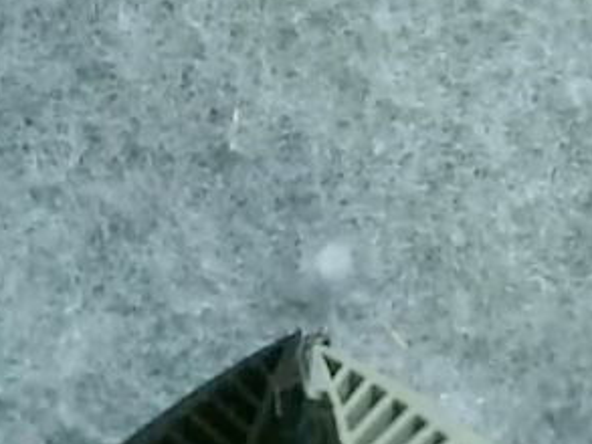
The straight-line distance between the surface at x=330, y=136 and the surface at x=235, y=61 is 18 mm.
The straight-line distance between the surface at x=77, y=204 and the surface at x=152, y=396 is 31 mm.
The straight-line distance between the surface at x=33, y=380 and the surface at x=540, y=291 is 76 mm.
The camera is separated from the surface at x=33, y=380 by 136 mm.
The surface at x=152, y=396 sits 133 mm from the camera.
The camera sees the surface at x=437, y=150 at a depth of 135 mm.
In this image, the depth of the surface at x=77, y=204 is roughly 138 mm.
